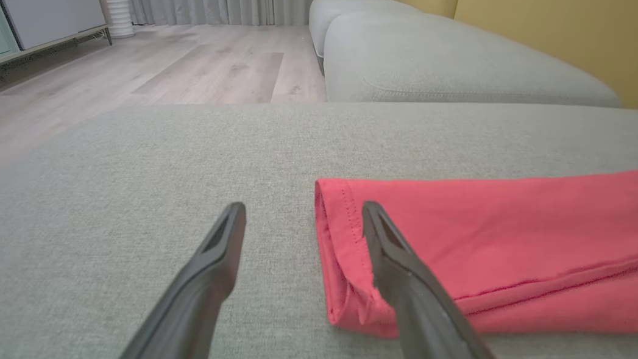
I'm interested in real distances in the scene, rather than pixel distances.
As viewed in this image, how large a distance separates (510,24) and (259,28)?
2.60m

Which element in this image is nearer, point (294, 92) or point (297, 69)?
point (294, 92)

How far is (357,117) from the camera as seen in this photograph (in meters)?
0.34

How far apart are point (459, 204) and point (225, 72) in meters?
1.84

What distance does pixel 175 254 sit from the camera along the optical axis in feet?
0.57

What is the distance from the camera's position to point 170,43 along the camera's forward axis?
2443mm

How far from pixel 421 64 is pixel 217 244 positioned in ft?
2.13

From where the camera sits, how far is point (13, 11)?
1.47 metres

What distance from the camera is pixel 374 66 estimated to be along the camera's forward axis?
66.4 cm

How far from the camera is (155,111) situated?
37.4 cm

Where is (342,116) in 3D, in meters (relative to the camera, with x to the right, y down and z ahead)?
(0.026, -0.072, 0.345)

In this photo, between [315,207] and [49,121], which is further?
[49,121]

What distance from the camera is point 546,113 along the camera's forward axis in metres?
0.37

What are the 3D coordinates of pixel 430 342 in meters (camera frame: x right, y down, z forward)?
(0.024, 0.035, 0.063)

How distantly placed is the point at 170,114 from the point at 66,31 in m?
2.31

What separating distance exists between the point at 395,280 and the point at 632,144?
0.36 meters

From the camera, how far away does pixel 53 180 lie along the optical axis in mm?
241

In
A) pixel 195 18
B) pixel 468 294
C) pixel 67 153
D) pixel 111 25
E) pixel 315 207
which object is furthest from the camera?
pixel 195 18

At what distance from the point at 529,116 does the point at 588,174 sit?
0.13 meters

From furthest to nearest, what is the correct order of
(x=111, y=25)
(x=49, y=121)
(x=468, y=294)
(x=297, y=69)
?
(x=111, y=25) → (x=297, y=69) → (x=49, y=121) → (x=468, y=294)

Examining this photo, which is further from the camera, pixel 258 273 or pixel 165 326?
pixel 258 273

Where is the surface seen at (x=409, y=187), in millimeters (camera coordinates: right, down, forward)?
(58, 5, 195)

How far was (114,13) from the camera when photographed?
248.7cm
